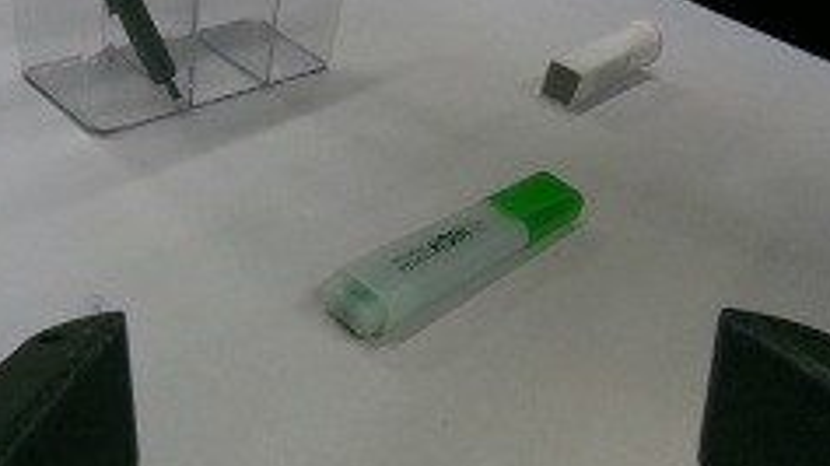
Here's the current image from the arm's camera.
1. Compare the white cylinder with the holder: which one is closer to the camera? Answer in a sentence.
Depth-wise, of the white cylinder and the holder, the nearer is the holder.
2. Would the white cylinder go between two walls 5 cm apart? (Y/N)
Y.
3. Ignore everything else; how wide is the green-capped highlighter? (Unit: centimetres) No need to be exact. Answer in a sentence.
Side to side, the width of the green-capped highlighter is about 2 cm.
